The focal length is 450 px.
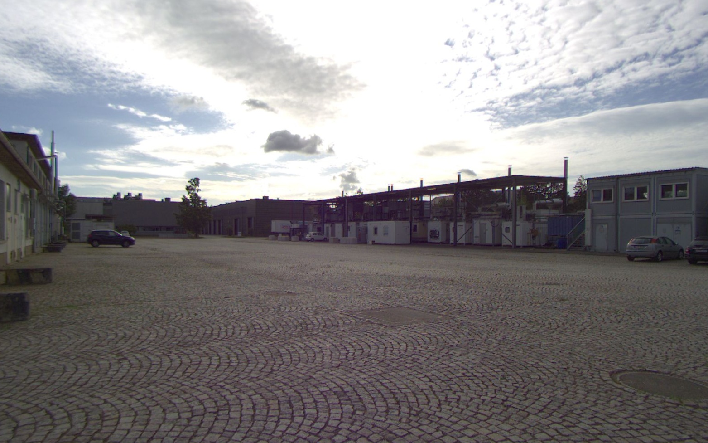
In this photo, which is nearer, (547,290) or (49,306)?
(49,306)

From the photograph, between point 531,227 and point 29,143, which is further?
point 531,227

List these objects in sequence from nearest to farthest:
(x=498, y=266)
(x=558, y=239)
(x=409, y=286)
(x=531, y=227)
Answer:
(x=409, y=286), (x=498, y=266), (x=558, y=239), (x=531, y=227)

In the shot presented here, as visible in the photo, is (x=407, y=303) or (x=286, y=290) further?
(x=286, y=290)

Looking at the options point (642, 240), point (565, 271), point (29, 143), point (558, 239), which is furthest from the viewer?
point (558, 239)

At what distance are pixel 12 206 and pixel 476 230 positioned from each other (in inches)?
1697

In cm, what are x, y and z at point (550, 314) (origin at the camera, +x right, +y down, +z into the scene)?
(339, 155, 793)

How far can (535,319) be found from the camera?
24.3ft

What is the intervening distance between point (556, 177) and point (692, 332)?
148 feet

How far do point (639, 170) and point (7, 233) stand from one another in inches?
1562

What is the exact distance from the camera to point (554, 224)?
4336cm

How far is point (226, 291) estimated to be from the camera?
1026 centimetres

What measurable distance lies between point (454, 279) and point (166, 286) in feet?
26.2

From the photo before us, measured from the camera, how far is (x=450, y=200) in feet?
196

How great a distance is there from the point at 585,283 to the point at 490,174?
35.9 m

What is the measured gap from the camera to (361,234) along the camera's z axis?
6143cm

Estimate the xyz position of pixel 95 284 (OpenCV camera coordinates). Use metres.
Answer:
(-6.38, 1.51, 10.61)

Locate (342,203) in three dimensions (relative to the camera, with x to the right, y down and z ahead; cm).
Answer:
(-212, -298, 7938)

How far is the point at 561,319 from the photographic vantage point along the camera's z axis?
24.4 ft

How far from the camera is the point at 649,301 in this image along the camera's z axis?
942cm

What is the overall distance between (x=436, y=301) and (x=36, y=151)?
36.8 meters

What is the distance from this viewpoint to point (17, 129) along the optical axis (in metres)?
26.7

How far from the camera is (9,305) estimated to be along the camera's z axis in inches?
264
